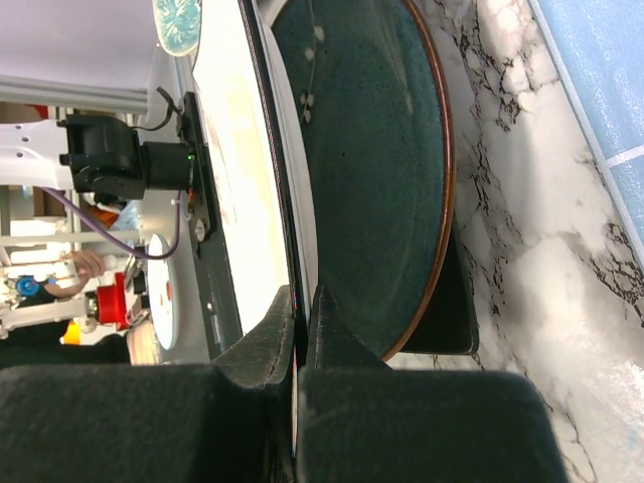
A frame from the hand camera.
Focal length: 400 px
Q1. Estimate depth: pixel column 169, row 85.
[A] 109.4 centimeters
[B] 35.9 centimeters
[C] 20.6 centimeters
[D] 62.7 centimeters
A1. D

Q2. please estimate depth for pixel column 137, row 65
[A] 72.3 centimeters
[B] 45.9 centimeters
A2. A

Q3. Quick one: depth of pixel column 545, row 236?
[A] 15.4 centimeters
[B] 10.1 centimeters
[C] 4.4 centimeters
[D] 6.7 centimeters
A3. A

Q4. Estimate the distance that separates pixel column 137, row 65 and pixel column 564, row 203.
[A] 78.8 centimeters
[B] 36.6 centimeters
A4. A

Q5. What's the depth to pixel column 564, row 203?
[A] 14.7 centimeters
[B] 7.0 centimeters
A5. A

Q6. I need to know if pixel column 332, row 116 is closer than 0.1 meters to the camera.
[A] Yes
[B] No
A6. B

